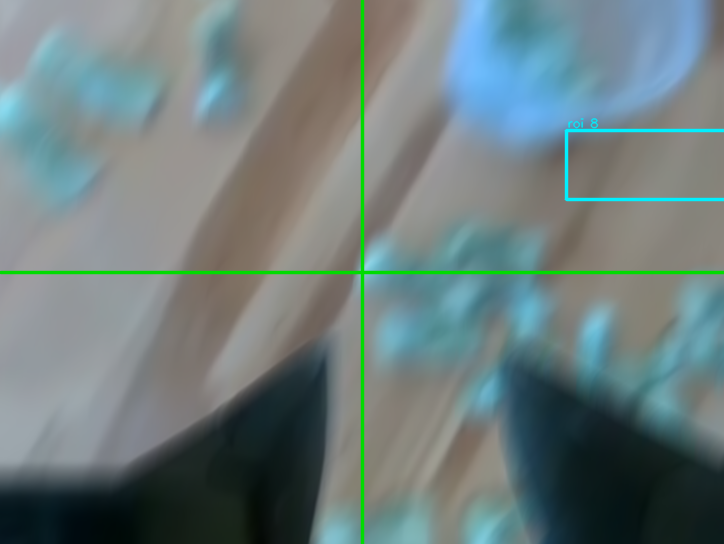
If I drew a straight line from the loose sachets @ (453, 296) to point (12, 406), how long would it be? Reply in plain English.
Around 0.23 m.
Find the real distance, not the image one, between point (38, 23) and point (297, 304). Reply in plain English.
Estimated: 0.20 m.
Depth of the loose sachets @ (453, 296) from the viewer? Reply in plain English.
Maybe 0.29 m.
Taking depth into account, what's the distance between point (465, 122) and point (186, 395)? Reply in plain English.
They're about 0.21 m apart.
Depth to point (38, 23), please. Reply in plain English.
0.28 m, roughly.
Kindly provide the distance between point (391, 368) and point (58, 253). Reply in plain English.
approx 0.18 m
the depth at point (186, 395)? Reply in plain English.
Point (186, 395) sits about 0.28 m away.
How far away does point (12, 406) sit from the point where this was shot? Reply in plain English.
Somewhere near 0.27 m.
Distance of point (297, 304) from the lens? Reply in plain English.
Around 0.29 m.
